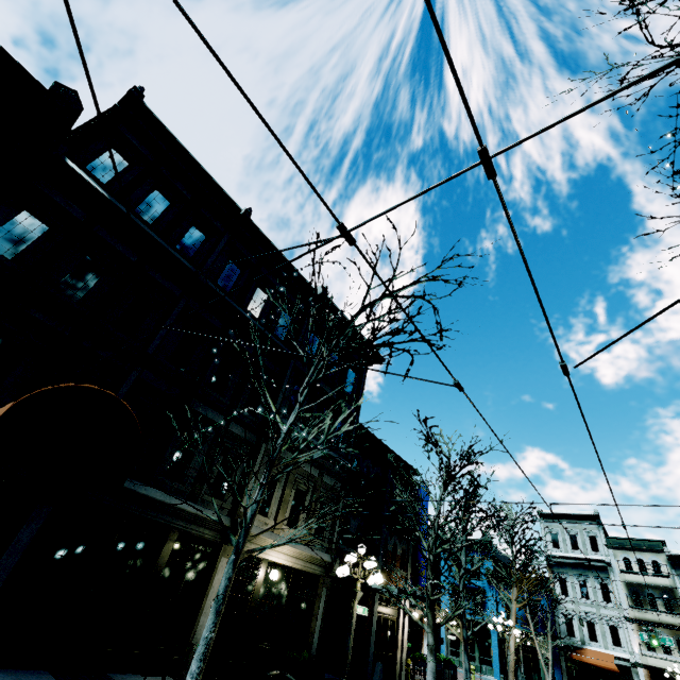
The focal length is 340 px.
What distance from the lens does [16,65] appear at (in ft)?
27.5

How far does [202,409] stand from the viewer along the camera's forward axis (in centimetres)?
1120

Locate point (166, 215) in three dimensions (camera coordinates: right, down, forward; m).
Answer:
(-6.14, -4.41, 12.01)

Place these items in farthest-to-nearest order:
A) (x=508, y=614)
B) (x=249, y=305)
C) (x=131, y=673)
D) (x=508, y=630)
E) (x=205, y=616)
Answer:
(x=508, y=614), (x=508, y=630), (x=249, y=305), (x=205, y=616), (x=131, y=673)

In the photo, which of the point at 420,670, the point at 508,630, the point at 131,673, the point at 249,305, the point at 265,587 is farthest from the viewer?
the point at 420,670

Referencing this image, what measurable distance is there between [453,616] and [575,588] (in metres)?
29.4

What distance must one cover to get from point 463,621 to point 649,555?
26.4m

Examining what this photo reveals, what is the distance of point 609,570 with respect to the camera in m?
30.7

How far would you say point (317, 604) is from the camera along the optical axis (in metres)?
12.6

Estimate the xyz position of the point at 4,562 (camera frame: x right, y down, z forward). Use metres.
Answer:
(-6.84, 4.54, 6.94)

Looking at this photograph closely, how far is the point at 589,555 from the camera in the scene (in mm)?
32125

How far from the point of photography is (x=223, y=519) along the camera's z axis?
10.6 m

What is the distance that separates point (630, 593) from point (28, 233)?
151 feet

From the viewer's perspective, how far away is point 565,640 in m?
27.0

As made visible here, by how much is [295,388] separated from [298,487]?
3.94 m

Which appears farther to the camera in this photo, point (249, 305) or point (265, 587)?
point (249, 305)

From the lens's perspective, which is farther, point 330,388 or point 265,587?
point 330,388

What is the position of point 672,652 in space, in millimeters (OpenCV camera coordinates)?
(25681, 24201, 26297)

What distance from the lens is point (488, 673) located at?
3120 cm

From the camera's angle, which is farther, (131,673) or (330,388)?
(330,388)

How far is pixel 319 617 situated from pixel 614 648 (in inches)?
1250

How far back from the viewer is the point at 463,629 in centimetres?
1562

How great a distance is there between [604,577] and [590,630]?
4528mm
